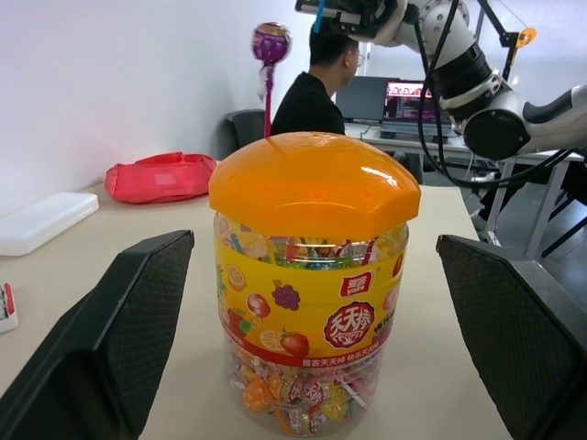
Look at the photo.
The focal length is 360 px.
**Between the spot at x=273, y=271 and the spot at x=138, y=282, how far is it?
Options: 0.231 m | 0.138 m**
0.138 m

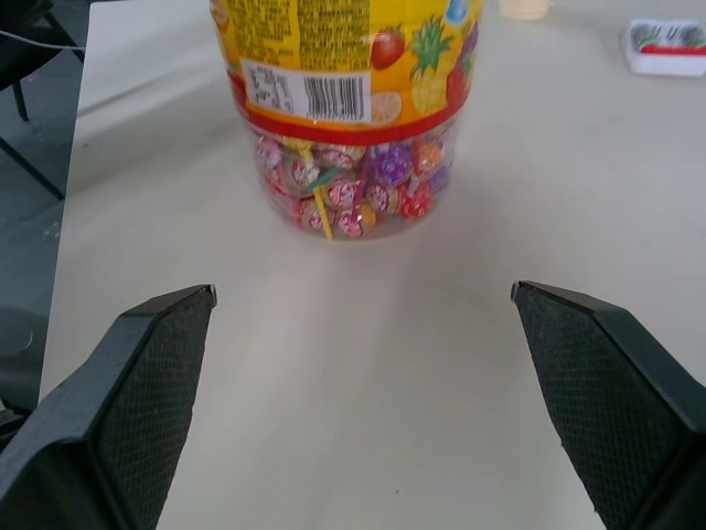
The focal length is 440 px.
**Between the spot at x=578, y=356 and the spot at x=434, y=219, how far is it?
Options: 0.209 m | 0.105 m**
0.209 m

